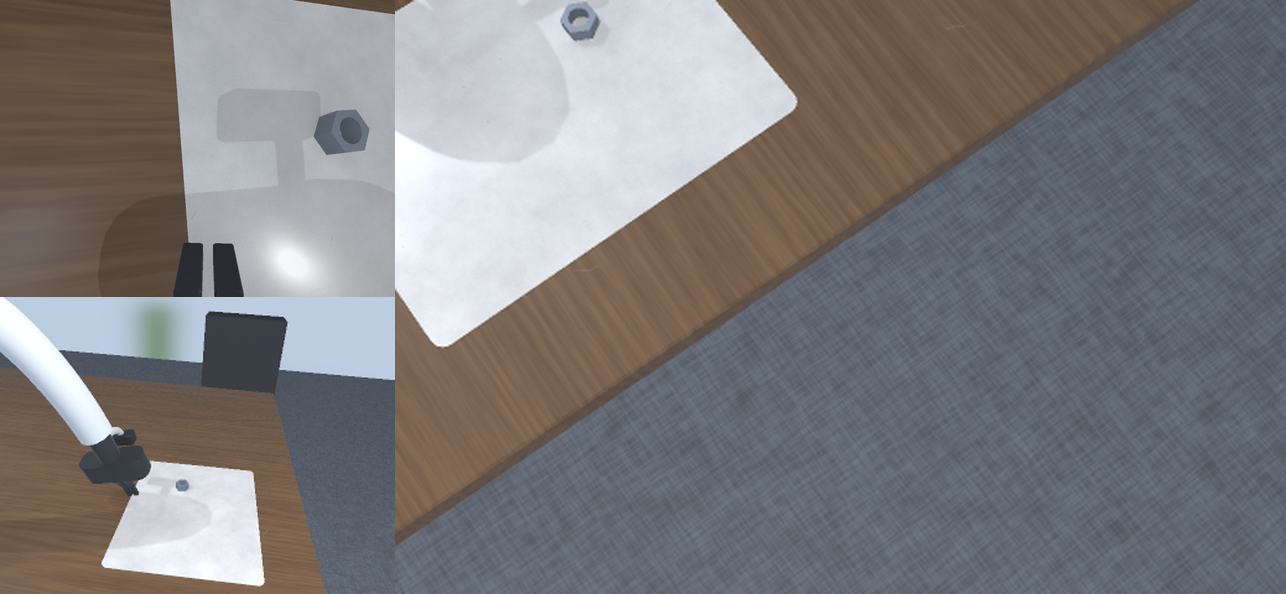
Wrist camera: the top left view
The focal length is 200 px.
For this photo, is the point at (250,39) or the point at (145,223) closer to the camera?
point at (145,223)

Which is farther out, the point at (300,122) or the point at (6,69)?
point at (300,122)

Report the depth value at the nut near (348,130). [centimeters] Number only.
13.2

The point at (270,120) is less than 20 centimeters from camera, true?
yes

